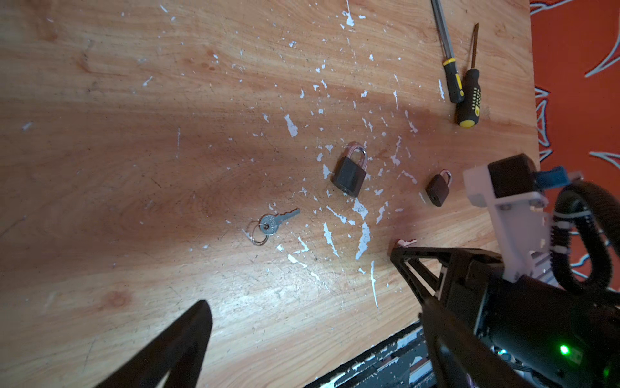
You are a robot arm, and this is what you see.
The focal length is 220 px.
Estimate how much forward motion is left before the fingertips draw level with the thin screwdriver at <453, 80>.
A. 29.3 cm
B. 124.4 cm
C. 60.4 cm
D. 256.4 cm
A.
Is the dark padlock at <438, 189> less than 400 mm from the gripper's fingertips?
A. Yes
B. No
A.
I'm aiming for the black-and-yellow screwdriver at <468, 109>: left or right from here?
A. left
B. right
B.
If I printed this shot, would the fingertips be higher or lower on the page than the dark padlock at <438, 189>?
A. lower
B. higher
A.
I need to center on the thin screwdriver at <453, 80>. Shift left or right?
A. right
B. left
A.
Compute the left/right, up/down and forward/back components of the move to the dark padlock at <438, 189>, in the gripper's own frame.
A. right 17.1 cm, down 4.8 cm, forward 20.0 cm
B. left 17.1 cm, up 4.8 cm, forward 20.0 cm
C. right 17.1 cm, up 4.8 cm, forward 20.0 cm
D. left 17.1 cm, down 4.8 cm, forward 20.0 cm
A.
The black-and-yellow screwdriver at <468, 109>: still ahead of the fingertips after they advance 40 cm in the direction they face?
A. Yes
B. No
B.
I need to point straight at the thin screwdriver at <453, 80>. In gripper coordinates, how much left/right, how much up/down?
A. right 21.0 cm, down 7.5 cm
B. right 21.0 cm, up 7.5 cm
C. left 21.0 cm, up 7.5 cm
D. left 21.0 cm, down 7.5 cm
B.
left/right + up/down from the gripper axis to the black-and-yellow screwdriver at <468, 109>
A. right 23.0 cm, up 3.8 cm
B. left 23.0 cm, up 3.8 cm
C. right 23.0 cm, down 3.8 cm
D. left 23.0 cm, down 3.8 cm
A.
